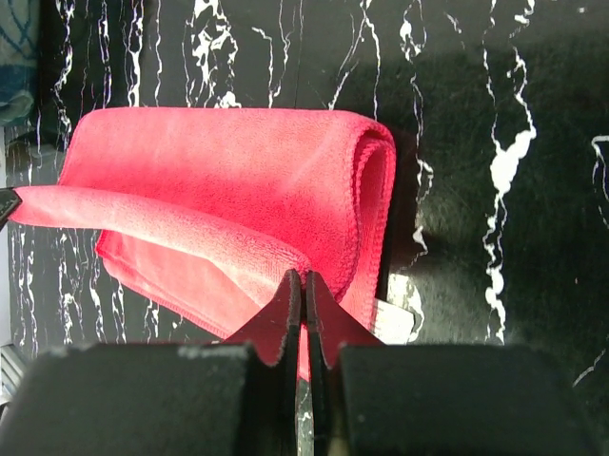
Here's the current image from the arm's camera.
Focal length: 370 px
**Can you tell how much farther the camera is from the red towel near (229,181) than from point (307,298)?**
0.098 m.

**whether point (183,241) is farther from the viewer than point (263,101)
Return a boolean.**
False

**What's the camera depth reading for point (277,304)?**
0.105 m.

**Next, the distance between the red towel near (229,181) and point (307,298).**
0.118 m.

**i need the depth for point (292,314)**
0.098 m.

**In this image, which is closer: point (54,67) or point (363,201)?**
Point (363,201).

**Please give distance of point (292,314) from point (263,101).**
0.187 m.

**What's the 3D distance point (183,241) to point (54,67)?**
0.419 m.

